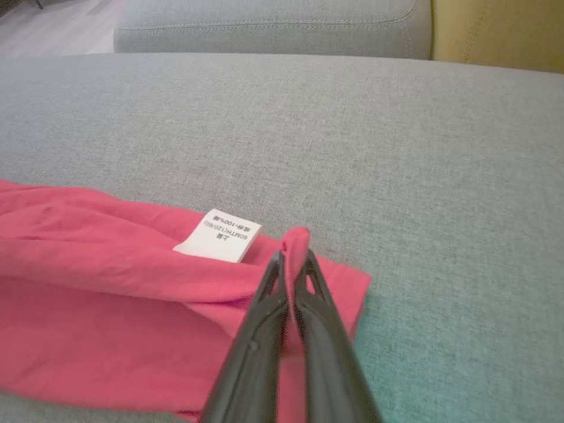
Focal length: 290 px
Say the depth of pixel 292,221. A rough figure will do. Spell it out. eighteen centimetres
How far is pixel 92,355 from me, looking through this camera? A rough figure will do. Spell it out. fourteen centimetres
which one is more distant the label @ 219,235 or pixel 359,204 pixel 359,204
